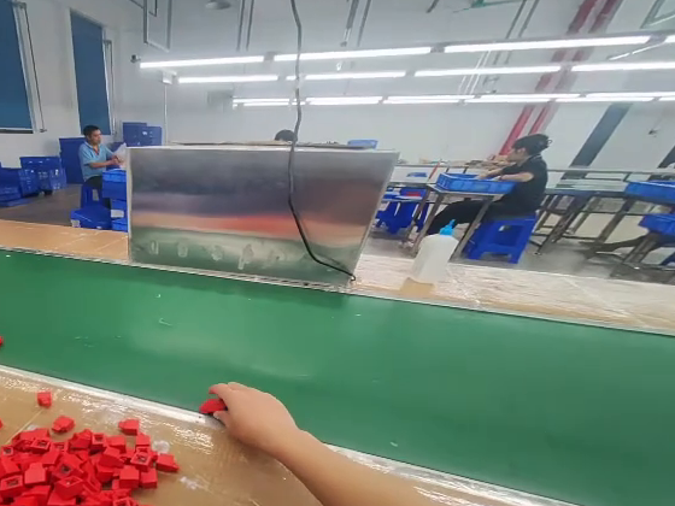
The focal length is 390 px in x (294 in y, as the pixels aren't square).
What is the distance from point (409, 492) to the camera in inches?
10.66

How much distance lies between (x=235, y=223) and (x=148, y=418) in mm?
695

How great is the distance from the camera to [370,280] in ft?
3.973

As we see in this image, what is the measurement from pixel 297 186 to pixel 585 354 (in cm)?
67.3

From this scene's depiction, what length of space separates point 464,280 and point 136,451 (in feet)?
3.643

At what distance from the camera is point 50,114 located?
6003 mm

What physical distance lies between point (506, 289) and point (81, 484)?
3.931 ft

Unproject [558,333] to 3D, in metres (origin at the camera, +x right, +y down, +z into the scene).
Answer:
(0.394, 0.219, 0.979)

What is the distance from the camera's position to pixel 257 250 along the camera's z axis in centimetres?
102.8

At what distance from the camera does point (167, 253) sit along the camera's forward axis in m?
1.003

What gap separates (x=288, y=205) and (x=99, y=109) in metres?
8.252

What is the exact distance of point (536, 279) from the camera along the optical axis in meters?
1.430

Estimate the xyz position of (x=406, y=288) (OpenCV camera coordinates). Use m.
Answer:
(0.166, 0.129, 1.189)

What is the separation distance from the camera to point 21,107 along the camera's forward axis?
17.897ft

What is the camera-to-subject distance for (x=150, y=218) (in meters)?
0.962

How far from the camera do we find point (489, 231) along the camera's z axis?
4748mm

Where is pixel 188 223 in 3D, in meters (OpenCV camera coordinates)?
(-0.359, -0.117, 0.988)
